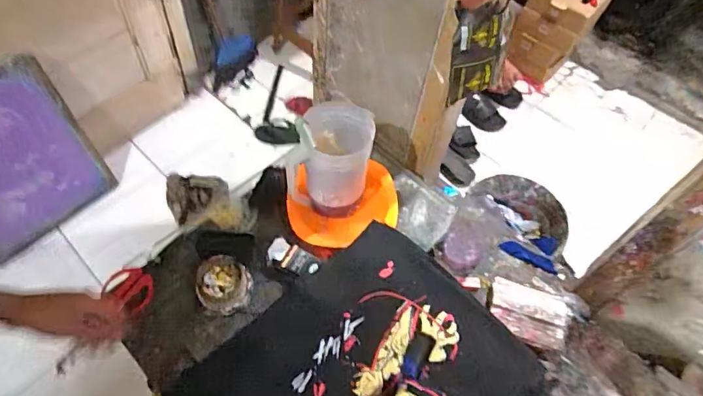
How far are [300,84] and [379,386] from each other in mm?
1908

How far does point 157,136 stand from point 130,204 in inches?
14.37

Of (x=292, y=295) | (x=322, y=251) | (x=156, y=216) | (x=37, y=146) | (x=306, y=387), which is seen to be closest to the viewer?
(x=306, y=387)

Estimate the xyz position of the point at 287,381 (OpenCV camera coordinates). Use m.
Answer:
(-0.103, 0.295, 0.747)

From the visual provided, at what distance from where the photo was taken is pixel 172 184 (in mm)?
1484

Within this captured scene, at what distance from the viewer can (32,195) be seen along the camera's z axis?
1.614 m

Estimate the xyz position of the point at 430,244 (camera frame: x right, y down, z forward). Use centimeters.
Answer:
(16.3, 9.5, 97.4)

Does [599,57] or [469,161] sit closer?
[469,161]

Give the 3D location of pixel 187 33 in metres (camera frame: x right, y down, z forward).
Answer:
(-0.753, -0.755, 2.126)

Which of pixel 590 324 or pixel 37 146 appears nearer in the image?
pixel 590 324

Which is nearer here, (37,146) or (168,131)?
(37,146)

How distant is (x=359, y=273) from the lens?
2.798ft

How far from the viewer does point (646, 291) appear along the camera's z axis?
0.865 meters

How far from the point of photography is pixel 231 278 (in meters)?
0.875

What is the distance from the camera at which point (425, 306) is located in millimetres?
823

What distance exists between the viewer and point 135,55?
1792 mm

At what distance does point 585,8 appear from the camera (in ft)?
7.063

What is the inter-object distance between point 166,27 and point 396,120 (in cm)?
144.4

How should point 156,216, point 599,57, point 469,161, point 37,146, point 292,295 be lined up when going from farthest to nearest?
point 599,57 → point 469,161 → point 156,216 → point 37,146 → point 292,295

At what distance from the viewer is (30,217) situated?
64.94 inches

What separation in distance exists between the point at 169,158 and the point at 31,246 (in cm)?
62.2

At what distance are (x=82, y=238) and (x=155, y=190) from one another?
33.4cm

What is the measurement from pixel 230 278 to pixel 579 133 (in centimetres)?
208.7
